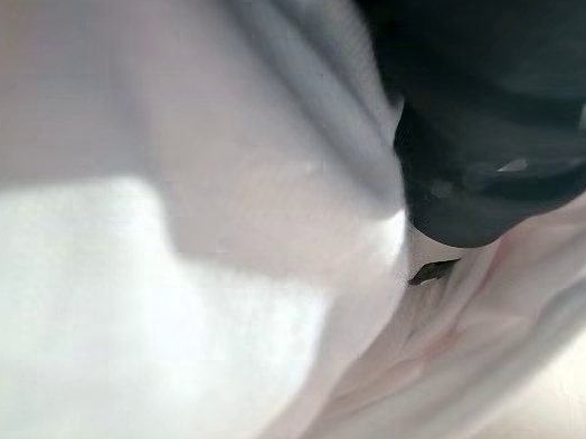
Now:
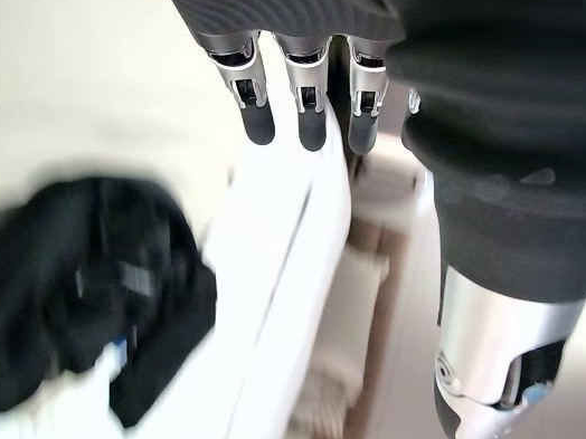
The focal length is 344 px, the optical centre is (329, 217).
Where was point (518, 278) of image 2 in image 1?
on the gripper
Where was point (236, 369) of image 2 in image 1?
out of view
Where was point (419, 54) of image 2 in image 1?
on the gripper
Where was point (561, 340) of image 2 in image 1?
on the gripper
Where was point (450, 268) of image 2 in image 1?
on the gripper
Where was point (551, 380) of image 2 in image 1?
on the gripper
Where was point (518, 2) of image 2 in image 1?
on the gripper
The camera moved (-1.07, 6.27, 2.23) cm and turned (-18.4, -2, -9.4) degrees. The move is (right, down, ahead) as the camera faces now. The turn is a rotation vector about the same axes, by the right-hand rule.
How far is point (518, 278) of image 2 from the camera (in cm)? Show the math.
Match in image 1: it moves with the camera, so can't triangulate
Depth by eye ≈ 7.3 cm
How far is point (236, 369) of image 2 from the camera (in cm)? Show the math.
Match in image 1: out of view, so can't triangulate
Depth by eye ≈ 81.8 cm
